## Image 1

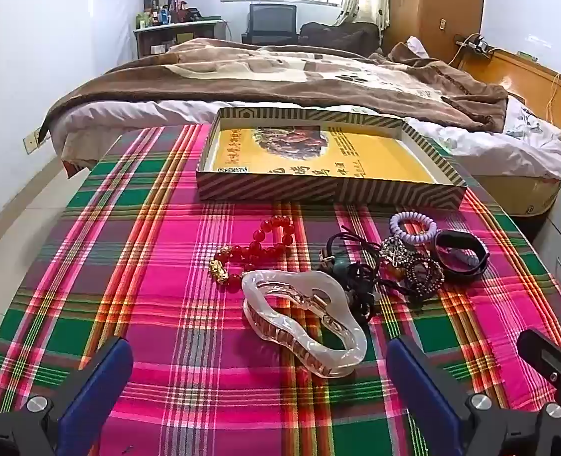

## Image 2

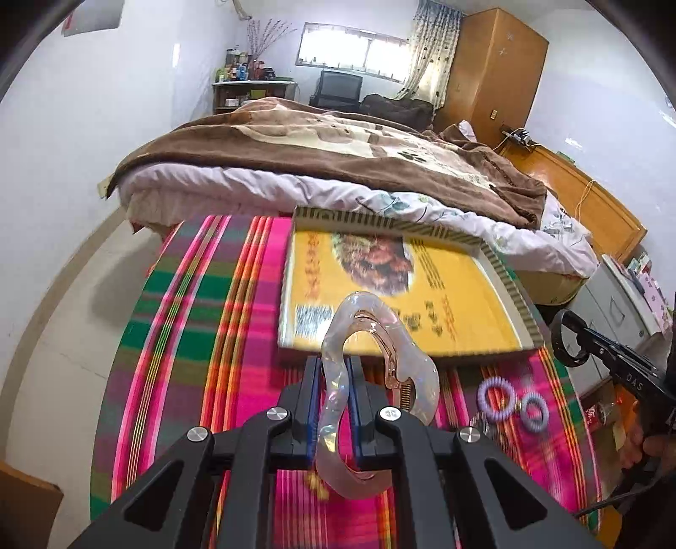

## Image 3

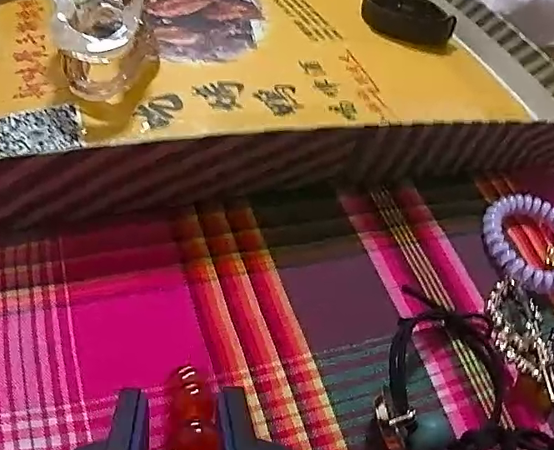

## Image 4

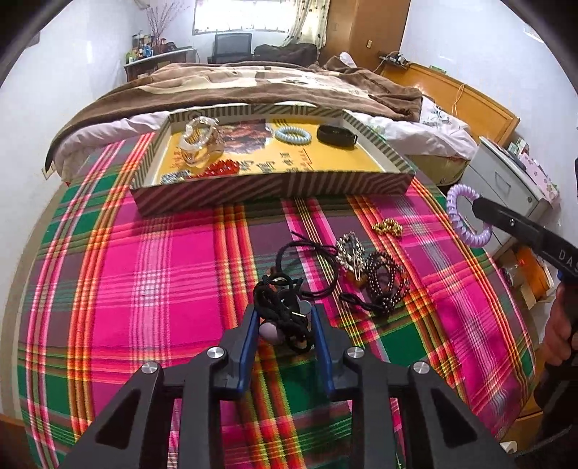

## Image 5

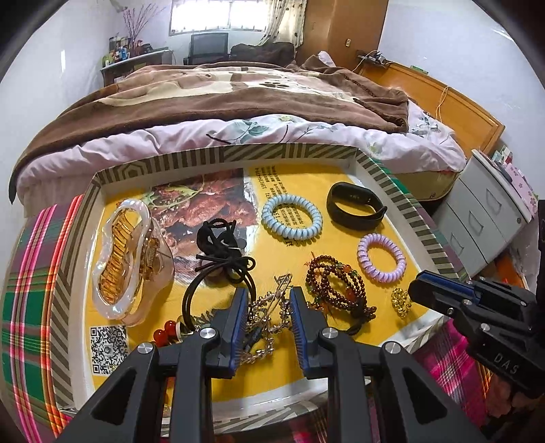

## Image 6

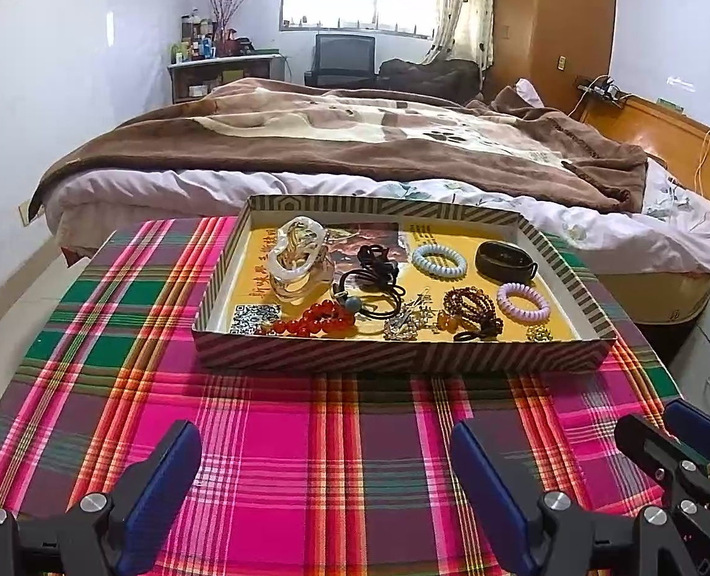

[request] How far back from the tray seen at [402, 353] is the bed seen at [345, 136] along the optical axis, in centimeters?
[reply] With the tray seen at [402, 353] set to zero depth, the bed seen at [345, 136] sits at 72.8 centimeters.
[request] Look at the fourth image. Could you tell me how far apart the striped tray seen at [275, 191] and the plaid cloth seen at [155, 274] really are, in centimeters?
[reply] Straight-line distance, the striped tray seen at [275, 191] to the plaid cloth seen at [155, 274]: 13.4 centimeters.
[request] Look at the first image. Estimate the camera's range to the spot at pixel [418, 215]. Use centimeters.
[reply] The image puts the spot at pixel [418, 215] at a depth of 31.5 centimeters.
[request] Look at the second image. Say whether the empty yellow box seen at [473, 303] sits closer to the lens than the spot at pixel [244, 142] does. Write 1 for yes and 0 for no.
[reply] 1
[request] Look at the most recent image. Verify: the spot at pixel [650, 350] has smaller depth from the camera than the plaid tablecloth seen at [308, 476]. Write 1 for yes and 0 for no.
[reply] 0
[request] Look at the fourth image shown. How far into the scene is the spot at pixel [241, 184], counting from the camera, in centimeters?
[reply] The spot at pixel [241, 184] has a depth from the camera of 19.3 centimeters.
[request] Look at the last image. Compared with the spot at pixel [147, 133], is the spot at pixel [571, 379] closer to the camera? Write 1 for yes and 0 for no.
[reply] 1
